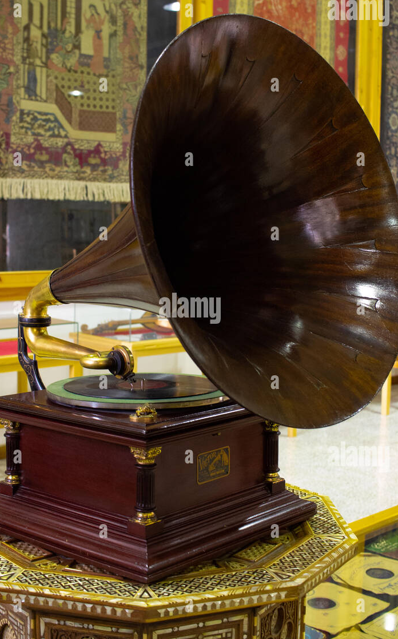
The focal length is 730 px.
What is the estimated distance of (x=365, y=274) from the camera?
130 cm

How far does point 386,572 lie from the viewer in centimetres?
249

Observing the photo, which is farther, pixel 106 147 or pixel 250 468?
pixel 106 147

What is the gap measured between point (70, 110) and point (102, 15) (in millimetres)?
607

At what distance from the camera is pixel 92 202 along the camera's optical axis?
4.19 m

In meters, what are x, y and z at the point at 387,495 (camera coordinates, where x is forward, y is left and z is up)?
(3.34, -0.86, -0.81)

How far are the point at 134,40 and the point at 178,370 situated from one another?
1.96m

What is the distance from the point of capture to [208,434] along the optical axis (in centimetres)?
122

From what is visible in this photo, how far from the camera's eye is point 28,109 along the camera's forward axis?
3861 mm

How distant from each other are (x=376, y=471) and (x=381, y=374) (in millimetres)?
2670

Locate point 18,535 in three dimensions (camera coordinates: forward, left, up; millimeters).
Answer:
(1244, 311, -371)

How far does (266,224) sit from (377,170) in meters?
0.21

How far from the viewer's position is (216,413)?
122 cm

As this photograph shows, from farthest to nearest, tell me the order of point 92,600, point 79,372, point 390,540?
point 79,372 > point 390,540 > point 92,600

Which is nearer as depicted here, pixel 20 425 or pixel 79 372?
pixel 20 425

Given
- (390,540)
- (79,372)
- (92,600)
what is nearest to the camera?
(92,600)

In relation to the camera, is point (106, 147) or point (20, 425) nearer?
point (20, 425)

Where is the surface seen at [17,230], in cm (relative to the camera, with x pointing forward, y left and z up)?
(389, 97, 47)

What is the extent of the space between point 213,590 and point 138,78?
12.4ft

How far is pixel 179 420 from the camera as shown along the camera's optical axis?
1146mm

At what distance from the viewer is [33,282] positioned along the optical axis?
158 inches

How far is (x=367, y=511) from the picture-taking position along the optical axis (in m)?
3.12

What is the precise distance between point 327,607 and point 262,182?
151cm
